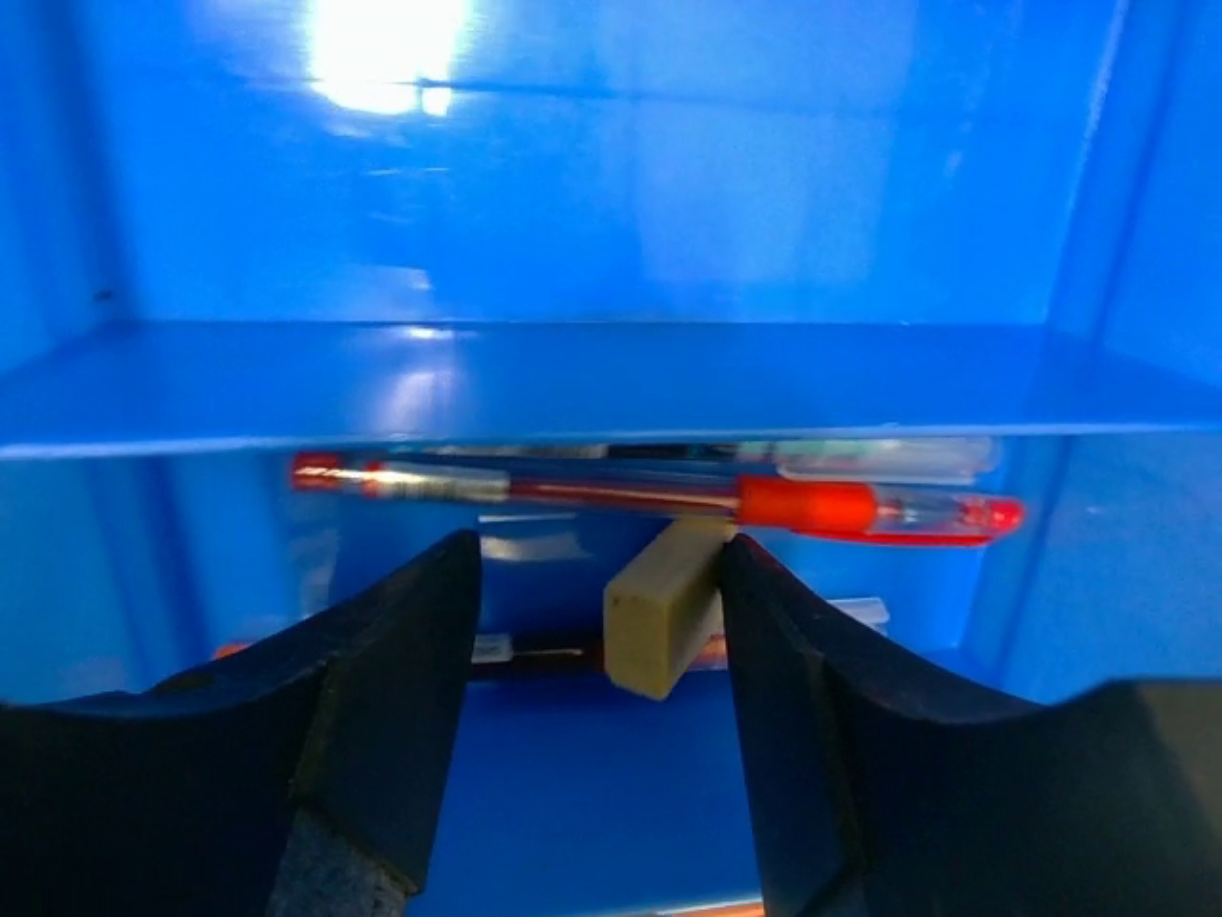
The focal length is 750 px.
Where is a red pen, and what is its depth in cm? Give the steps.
Pixel: (846, 511)
Edge pixels: (293, 469), (1018, 524)
Apparent size = sqrt((1018 - 293)^2 + (524 - 469)^2) = 727 px
Real size: about 14.8 cm
Depth = focal length * real size / apparent size = 750 * 14.8 / 727 = 15.3 cm
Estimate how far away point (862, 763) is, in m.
0.060
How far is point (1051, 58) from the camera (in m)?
0.133
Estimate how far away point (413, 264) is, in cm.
13.0
